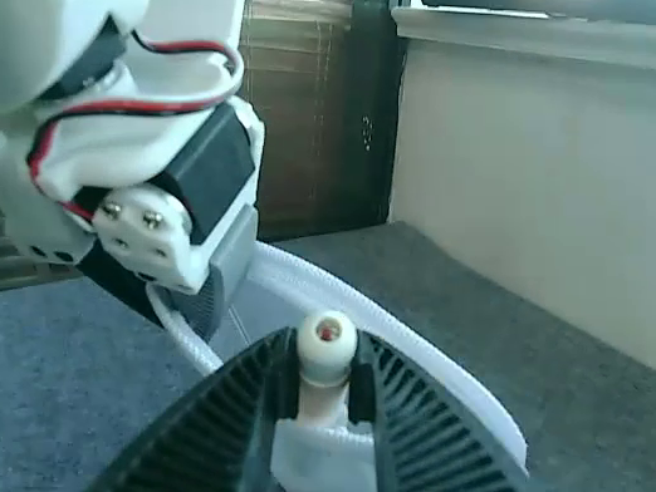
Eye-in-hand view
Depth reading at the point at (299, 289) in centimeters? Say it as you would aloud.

twenty-three centimetres

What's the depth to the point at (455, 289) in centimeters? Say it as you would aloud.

sixty centimetres

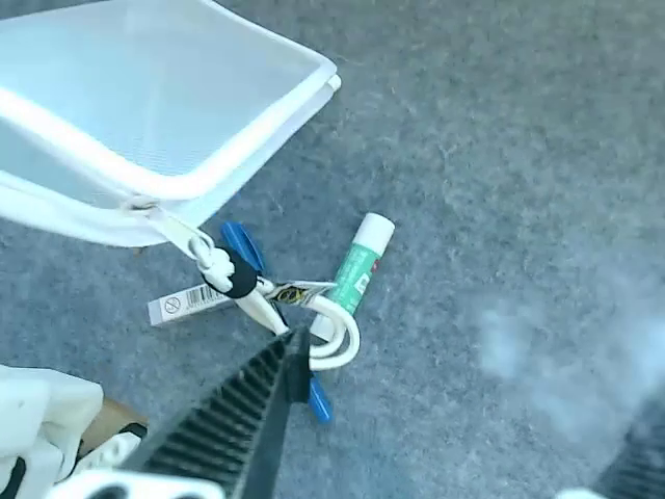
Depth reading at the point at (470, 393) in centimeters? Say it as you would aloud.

twenty-six centimetres

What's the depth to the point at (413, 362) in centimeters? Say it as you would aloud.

twenty-seven centimetres

